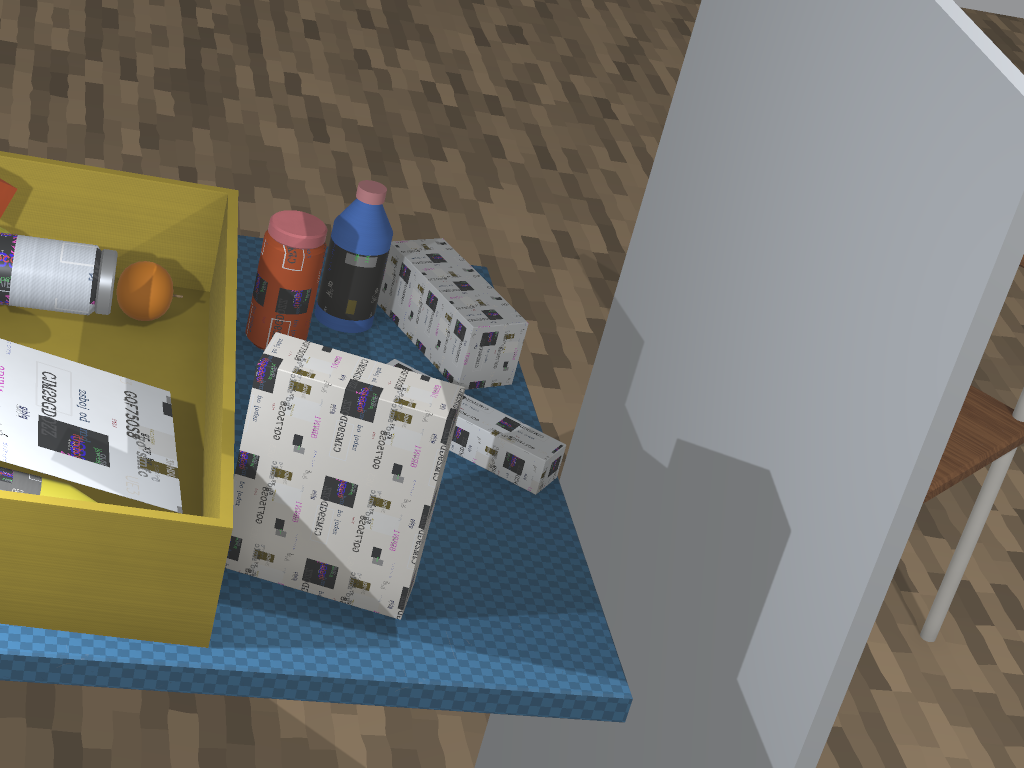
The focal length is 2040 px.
The camera sees the bottle seen at <355, 262> at a depth of 2.10 m.
The camera depth at the jar seen at <56, 275> is 1.91 m.
The estimated distance from the box seen at <452, 313> to the jar seen at <56, 275> is 0.41 m.
The range from the camera to the surface at <179, 354> is 2.02 m.
The distance between the camera and the box seen at <452, 313> comes out to 2.09 m.
From the viewpoint of this photo, the surface at <353, 277> is 2.11 m away.
The surface at <335, 401> sits 1.65 m from the camera.
The actual distance between the surface at <129, 266> and the bottle seen at <355, 262> is close to 0.23 m.
